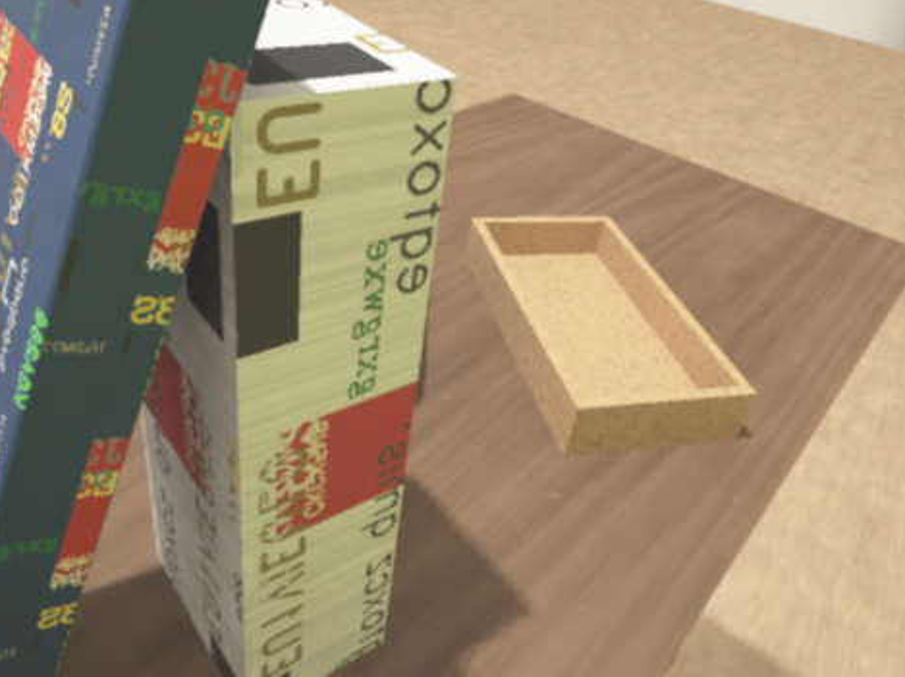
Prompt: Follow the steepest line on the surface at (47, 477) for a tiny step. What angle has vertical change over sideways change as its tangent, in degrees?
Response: 90°.

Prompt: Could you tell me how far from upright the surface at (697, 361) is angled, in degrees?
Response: 0°.

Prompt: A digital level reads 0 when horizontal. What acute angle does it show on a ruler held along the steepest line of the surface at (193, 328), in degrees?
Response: 90°.

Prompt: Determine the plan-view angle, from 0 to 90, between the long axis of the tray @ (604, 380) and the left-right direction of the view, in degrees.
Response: 75°.

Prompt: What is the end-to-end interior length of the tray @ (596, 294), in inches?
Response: 4.8 inches.

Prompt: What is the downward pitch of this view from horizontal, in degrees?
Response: 36°.

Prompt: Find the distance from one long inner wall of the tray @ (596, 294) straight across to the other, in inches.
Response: 2.4 inches.

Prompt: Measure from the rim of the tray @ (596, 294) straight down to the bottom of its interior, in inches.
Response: 0.7 inches.

